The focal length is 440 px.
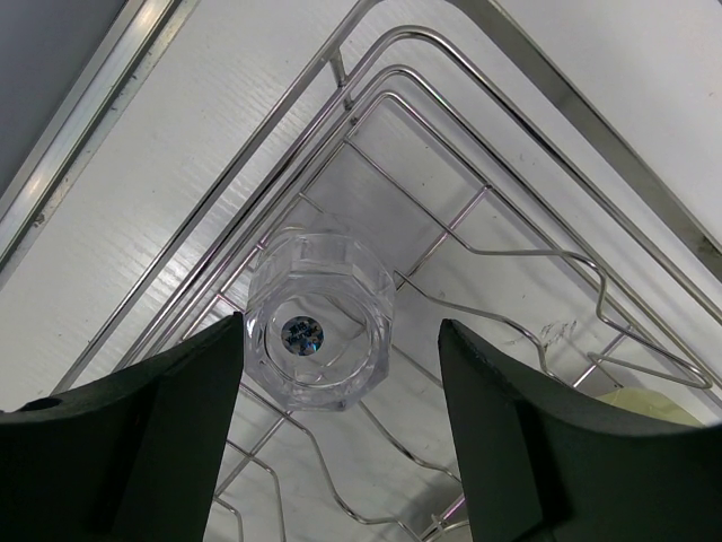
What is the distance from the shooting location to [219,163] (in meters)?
0.211

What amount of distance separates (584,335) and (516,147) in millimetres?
116

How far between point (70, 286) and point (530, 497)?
0.229 meters

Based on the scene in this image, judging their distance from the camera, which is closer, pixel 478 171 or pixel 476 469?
pixel 476 469

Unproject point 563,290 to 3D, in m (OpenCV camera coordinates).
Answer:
(0.113, 0.009, 0.243)

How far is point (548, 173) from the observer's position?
0.739ft

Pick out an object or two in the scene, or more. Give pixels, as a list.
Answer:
- glass tumbler (319, 333)

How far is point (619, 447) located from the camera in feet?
0.153

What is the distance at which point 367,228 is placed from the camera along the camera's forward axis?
0.739ft

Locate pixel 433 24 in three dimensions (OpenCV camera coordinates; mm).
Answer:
(35, -116, 203)

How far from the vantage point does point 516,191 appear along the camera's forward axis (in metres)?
0.227

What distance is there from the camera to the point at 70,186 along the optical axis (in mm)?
207

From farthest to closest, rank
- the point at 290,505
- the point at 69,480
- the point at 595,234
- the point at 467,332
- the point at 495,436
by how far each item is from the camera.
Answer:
the point at 290,505 → the point at 595,234 → the point at 467,332 → the point at 495,436 → the point at 69,480

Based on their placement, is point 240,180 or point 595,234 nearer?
point 240,180

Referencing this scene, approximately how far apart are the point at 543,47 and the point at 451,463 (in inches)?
9.14

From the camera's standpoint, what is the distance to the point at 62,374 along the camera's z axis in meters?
0.229

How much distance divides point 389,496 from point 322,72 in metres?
0.241

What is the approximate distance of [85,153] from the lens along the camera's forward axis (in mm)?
219
